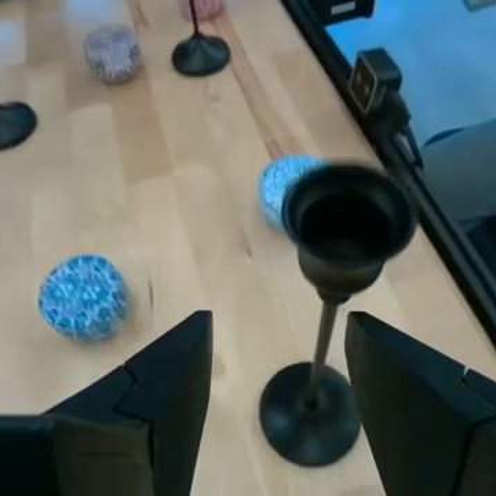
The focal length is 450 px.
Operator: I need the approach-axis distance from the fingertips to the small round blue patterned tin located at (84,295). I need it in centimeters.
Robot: I'd say 20.5cm.
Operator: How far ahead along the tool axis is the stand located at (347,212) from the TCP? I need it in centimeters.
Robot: 2.2cm from the fingertips.
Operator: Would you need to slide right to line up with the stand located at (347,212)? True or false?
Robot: True.
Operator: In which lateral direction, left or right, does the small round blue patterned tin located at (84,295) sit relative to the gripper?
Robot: I'd say left.
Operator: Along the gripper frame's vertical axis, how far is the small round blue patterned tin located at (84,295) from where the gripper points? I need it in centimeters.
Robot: The gripper should go 8.9cm down.
